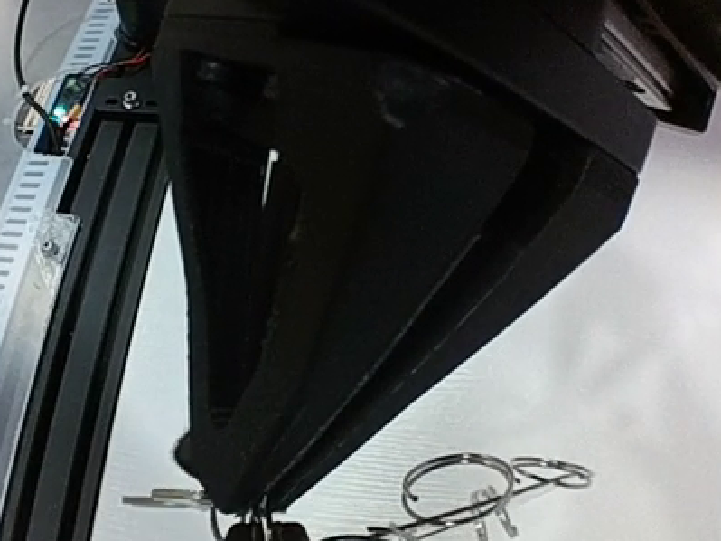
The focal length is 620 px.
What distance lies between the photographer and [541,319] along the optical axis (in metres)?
0.41

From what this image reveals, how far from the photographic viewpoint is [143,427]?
34.8 centimetres

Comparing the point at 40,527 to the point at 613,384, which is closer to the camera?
the point at 40,527

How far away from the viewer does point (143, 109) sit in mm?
458

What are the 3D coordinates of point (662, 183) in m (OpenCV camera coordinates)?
(0.255, -0.068, 0.476)

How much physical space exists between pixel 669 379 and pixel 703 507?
0.303 ft

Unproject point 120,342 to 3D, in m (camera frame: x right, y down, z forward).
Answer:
(-0.152, 0.047, 0.371)

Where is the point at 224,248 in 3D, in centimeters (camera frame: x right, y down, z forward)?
(-2.2, -0.3, 9.7)

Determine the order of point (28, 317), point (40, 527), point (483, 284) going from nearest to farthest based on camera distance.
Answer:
point (483, 284)
point (40, 527)
point (28, 317)

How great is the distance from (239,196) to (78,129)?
419 millimetres

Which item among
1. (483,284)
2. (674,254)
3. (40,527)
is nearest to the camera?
(483,284)

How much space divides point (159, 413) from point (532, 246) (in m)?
0.33

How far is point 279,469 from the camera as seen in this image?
85 millimetres

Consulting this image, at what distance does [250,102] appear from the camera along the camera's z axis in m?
0.09

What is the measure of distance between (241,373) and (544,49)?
0.230ft

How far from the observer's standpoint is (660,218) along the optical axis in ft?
1.51

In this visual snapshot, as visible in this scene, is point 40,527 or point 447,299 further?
point 40,527

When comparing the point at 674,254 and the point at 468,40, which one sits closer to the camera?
the point at 468,40

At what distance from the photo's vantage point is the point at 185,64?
0.08 metres

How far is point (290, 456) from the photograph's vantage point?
8.2cm

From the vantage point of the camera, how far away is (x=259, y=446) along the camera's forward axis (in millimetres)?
80

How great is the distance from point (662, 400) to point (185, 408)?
31.4 cm

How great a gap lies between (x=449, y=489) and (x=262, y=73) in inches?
12.52
